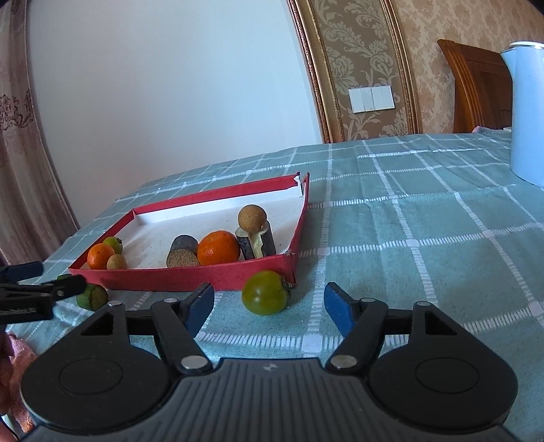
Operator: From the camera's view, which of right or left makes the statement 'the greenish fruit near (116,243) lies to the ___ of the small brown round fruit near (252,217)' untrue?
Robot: Right.
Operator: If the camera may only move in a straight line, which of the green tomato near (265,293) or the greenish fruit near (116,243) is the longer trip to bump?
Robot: The greenish fruit.
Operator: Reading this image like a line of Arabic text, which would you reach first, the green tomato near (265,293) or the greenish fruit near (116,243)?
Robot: The green tomato.
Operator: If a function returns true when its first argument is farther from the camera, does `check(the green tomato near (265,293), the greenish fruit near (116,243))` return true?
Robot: No.
